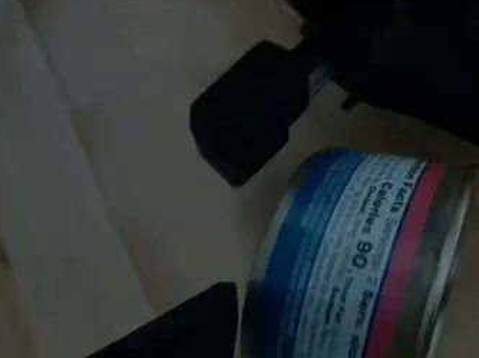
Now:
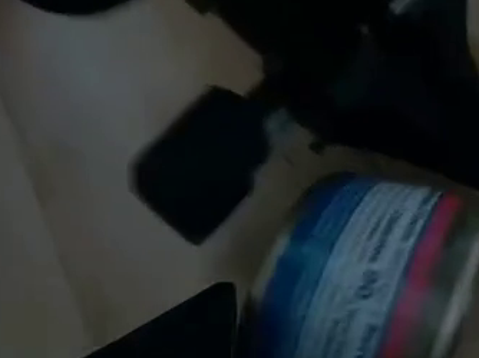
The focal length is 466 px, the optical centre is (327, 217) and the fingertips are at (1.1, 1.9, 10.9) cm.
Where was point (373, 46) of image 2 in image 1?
[405, 13]
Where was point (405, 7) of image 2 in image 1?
out of view
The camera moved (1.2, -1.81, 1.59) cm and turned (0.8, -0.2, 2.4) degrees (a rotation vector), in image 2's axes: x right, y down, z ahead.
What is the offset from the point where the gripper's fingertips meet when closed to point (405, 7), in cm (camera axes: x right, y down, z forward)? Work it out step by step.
In image 1: out of view, so can't triangulate
Depth by eye ≈ 15.0 cm
Right of the camera = (x − centre x) × depth / focal length = (405 − 327) × 15.0 / 466 = 2.5 cm
Down from the camera = (y − centre y) × depth / focal length = (7 − 217) × 15.0 / 466 = -6.8 cm
Offset = (right, down, depth) − fingertips = (2.5, -6.8, 15.0) − (1.1, 1.9, 10.9) = (1.4, -8.7, 4.1) cm
Between the fingers? no
